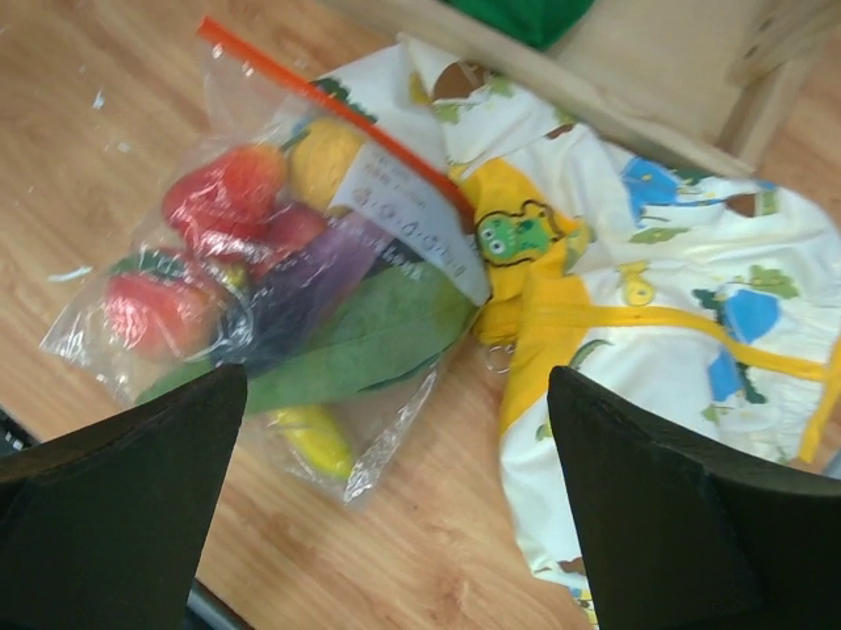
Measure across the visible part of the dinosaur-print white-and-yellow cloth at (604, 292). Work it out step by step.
Actual span ≈ 24.2 cm
Endpoints: (482, 339), (821, 211)
Span in pixels = √((821 − 482)² + (339 − 211)²) = 362 px
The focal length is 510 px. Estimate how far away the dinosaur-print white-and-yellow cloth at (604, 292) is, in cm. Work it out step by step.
Distance = focal length × actual span / span in pixels = 510 × 24.2 / 362 = 34.1 cm
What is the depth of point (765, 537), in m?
0.06
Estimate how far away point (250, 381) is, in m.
0.29
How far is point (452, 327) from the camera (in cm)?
34.5
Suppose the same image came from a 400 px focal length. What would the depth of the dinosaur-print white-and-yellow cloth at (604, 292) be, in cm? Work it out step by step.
Distance = focal length × actual span / span in pixels = 400 × 24.2 / 362 = 26.7 cm
